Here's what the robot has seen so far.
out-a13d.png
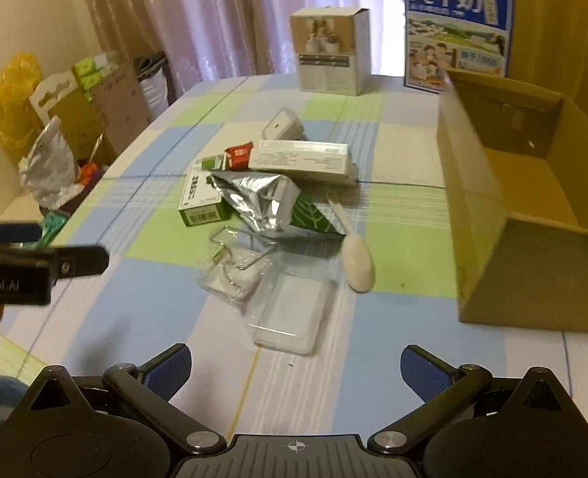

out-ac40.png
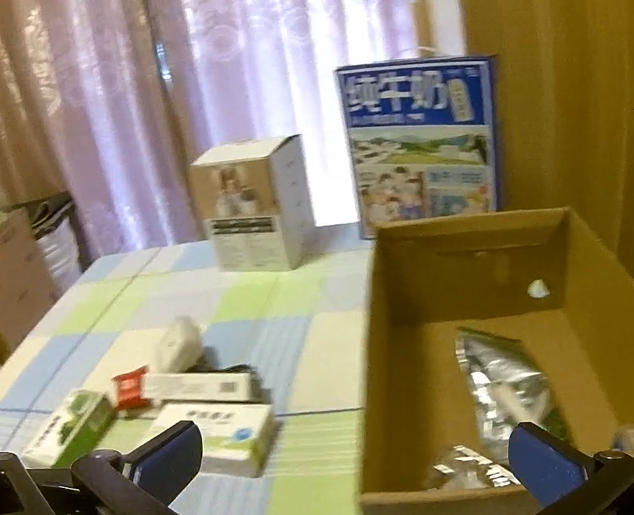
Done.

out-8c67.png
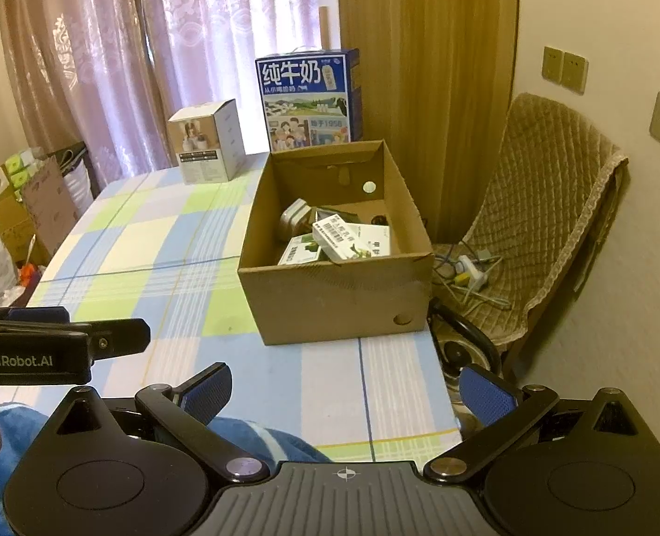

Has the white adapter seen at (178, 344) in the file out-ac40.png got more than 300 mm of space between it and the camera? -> Yes.
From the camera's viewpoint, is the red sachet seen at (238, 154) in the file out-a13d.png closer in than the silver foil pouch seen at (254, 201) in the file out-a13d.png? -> No.
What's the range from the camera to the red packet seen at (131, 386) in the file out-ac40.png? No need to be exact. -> Estimated at 487 mm.
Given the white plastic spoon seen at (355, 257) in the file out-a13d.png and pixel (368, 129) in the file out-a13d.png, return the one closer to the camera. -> The white plastic spoon seen at (355, 257) in the file out-a13d.png is closer to the camera.
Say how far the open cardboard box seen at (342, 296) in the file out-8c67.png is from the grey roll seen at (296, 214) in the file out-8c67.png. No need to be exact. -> Roughly 224 mm.
